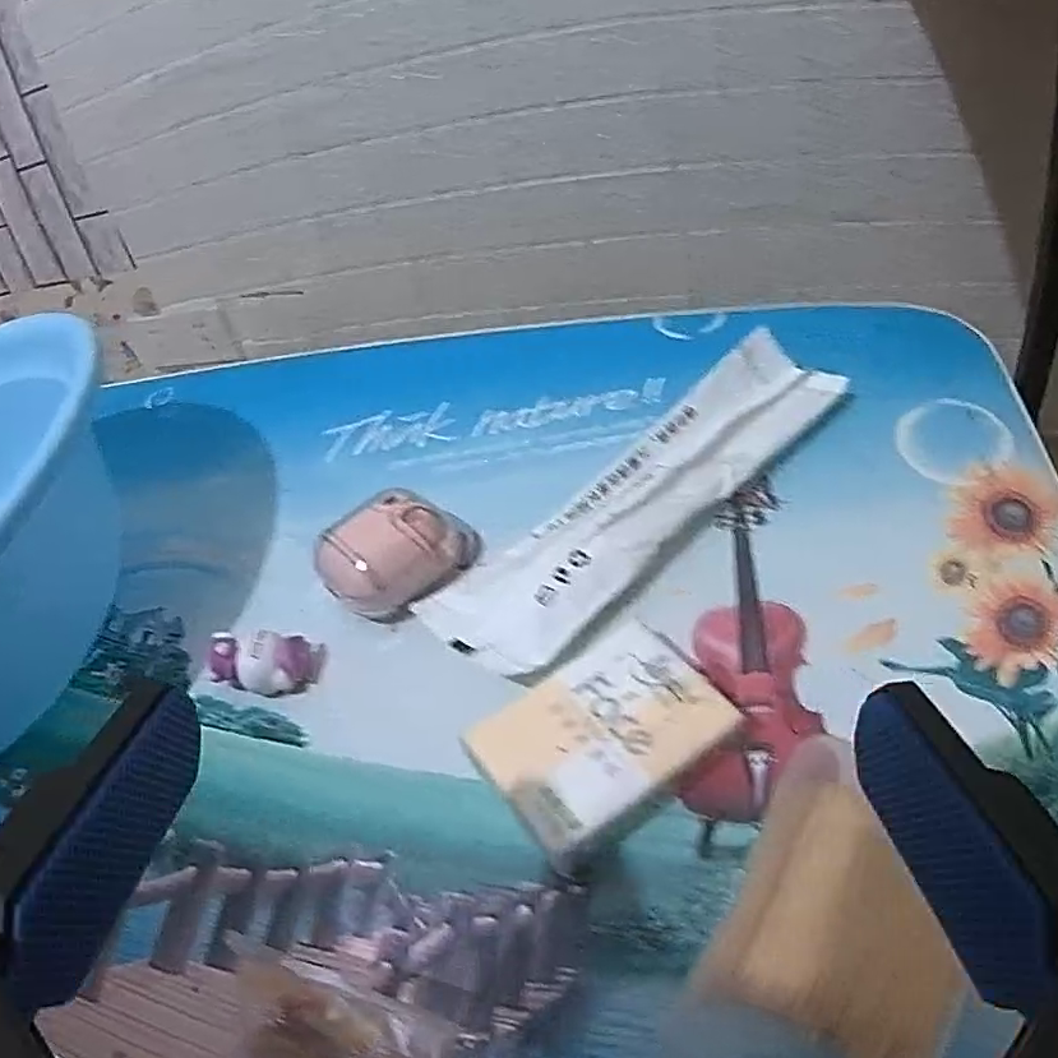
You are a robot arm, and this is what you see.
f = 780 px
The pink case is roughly 50mm across.
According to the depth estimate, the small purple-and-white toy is 244mm from the camera.
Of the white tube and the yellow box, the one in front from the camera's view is the yellow box.
